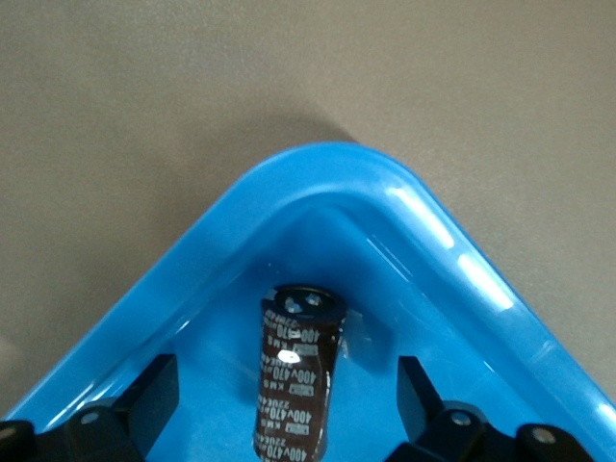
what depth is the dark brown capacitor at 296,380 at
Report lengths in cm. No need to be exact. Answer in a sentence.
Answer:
The dark brown capacitor at 296,380 is at a depth of 12cm.
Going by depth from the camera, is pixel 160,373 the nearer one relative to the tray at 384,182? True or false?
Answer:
False
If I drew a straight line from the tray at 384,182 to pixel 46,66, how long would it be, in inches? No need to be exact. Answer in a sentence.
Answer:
Measured in 3D, the distance from the tray at 384,182 to pixel 46,66 is 4in.
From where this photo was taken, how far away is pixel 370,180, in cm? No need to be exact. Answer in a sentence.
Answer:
The distance from the camera to pixel 370,180 is 10cm.
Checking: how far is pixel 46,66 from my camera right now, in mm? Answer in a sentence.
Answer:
The estimated depth of pixel 46,66 from the camera is 118mm.
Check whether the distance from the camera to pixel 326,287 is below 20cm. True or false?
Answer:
True
